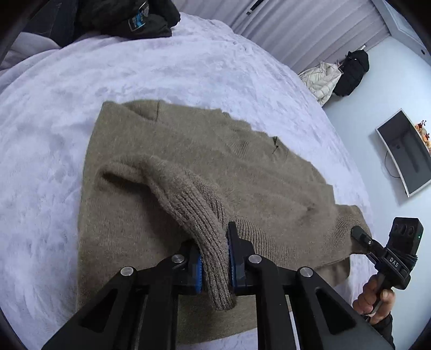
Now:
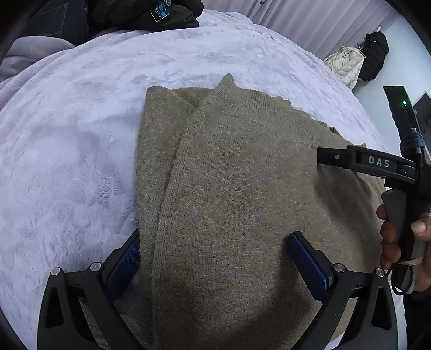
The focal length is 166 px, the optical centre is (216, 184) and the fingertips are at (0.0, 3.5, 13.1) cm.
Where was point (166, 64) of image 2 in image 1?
[127, 77]
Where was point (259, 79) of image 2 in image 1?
[205, 92]
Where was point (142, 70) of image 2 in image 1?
[106, 82]
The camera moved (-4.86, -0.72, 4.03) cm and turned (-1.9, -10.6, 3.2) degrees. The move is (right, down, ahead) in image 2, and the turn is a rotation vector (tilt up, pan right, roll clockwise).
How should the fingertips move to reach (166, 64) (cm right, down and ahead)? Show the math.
Match in image 1: (127, 77)
Lens distortion: too large to triangulate
Estimated depth ~ 18.0 cm
Right of the camera ~ -6.9 cm
Down from the camera ~ -16.6 cm
Offset = (right, down, depth) - fingertips = (-6.9, -16.6, 18.0) - (0.0, 3.5, 13.1) = (-6.9, -20.1, 4.9) cm
If I closed now, would that point be between the fingertips? no
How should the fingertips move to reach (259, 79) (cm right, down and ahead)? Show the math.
Match in image 1: (205, 92)
Lens distortion: too large to triangulate
Estimated depth ~ 22.2 cm
Right of the camera ~ 6.8 cm
Down from the camera ~ -16.7 cm
Offset = (right, down, depth) - fingertips = (6.8, -16.7, 22.2) - (0.0, 3.5, 13.1) = (6.8, -20.2, 9.1) cm
If I closed now, would that point be between the fingertips? no
